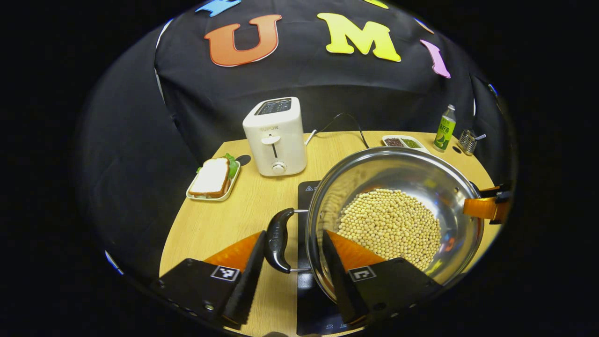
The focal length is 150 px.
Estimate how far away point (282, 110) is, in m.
0.282
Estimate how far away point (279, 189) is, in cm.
31.7
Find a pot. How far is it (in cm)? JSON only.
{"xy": [394, 167], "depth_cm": 19.4}
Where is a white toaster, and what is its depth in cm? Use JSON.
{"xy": [273, 128], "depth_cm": 25.5}
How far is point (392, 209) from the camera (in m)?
0.180
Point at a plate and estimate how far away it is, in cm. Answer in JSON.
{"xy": [225, 195], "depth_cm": 29.2}
